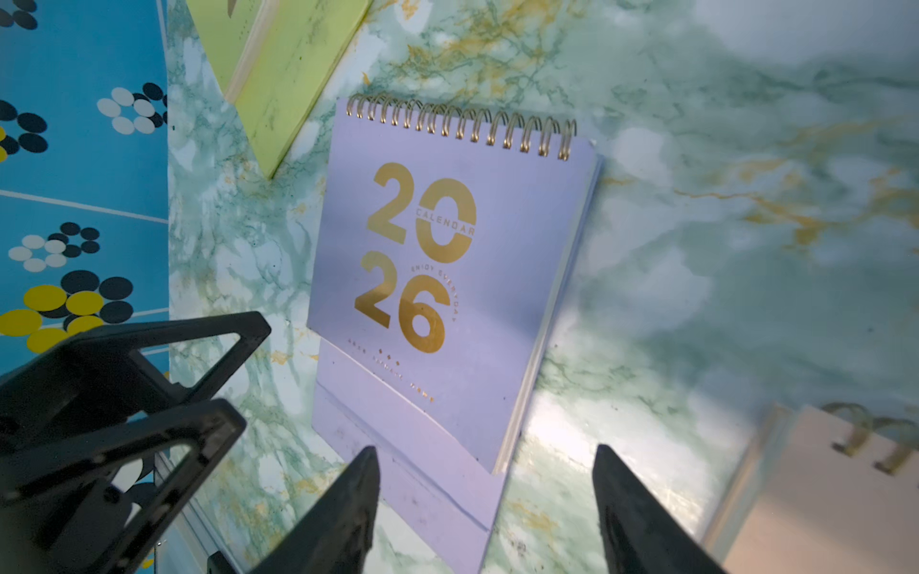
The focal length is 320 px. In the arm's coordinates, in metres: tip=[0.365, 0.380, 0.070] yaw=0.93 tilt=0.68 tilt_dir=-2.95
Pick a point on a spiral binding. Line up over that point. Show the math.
Spiral binding: pixel (403, 106)
Going straight down, the gripper lands at: (544, 399)
Offset right in the image ≈ -0.079 m
Offset up in the image ≈ 0.137 m
Image right, in the arm's axes = (cos(yaw), sin(yaw)) = (cos(0.93), sin(0.93)) = (0.598, 0.802)
Image up, in the arm's axes = (-sin(yaw), cos(yaw)) = (-0.802, 0.598)
Move = offset right · image right + offset up · image up = -0.079 · (0.598, 0.802) + 0.137 · (-0.802, 0.598) = (-0.157, 0.019) m
Target = tip + move = (0.365, 0.380) + (-0.157, 0.019) = (0.208, 0.399) m
Distance to move = √((-0.157)² + 0.019²) = 0.158 m
Already lined up (within 0.02 m)? 0.158 ≥ 0.02, so no
